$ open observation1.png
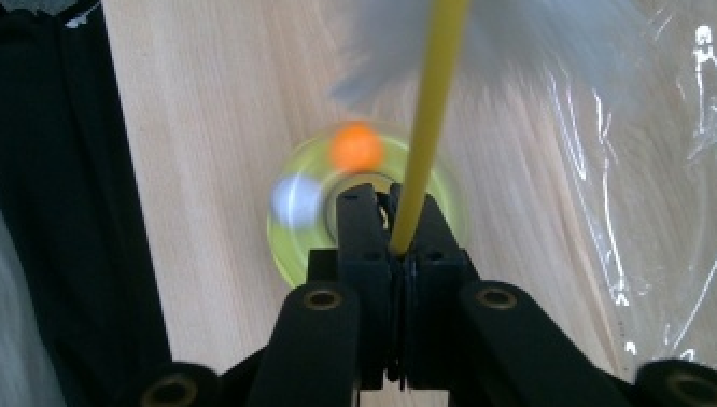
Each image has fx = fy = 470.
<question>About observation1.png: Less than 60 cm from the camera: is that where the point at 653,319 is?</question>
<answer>Yes</answer>
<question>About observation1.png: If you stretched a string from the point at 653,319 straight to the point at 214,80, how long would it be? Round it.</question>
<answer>Roughly 28 cm</answer>
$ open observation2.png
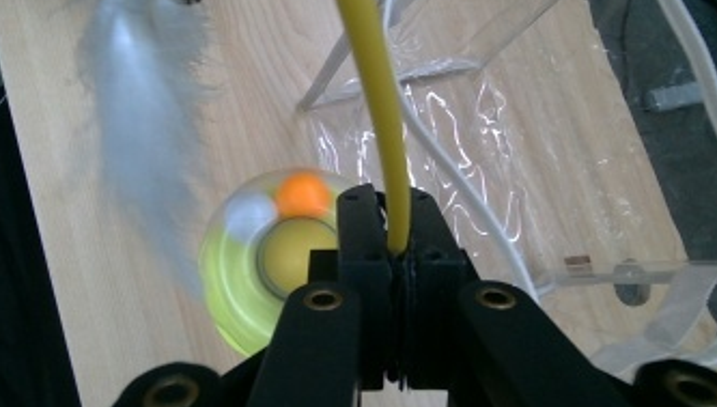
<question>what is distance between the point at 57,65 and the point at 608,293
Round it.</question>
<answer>Roughly 56 cm</answer>
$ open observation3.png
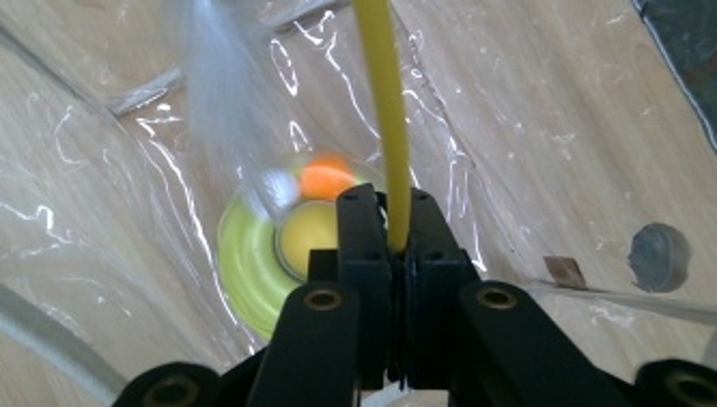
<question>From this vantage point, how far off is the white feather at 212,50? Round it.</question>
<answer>Roughly 30 cm</answer>
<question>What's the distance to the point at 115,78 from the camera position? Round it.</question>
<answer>Roughly 28 cm</answer>
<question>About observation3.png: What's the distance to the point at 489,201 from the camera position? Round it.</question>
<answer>Roughly 32 cm</answer>
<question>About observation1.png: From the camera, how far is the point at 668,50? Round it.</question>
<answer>Roughly 28 cm</answer>
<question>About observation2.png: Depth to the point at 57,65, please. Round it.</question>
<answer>Roughly 37 cm</answer>
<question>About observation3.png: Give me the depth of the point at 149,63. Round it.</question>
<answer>Roughly 29 cm</answer>
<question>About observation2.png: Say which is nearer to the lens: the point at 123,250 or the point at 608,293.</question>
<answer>The point at 123,250</answer>
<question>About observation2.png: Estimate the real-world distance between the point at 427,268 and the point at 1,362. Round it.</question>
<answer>Roughly 43 cm</answer>
